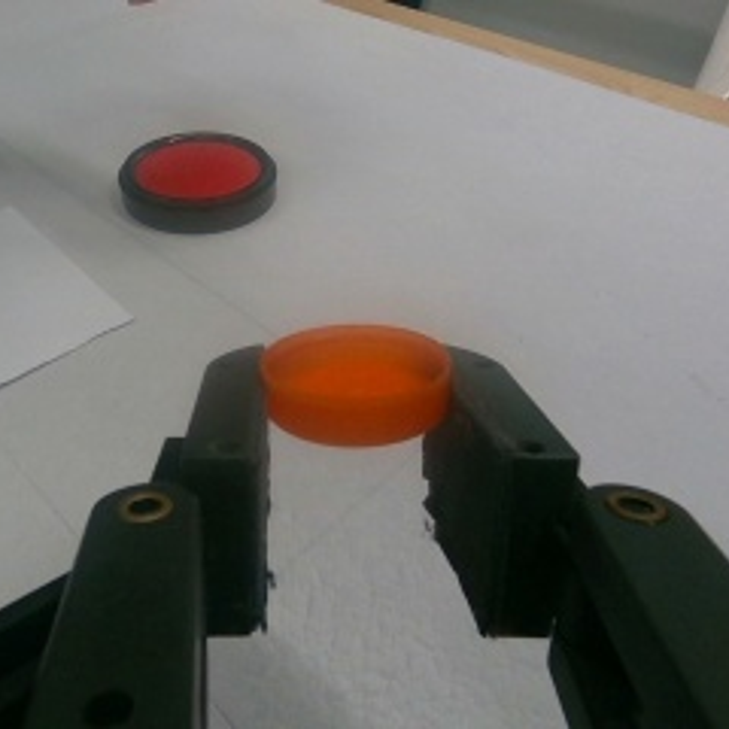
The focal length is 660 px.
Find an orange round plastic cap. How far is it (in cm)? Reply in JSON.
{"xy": [356, 378], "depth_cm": 11.4}
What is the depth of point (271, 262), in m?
0.260
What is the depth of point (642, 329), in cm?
23.4
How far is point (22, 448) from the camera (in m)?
0.193
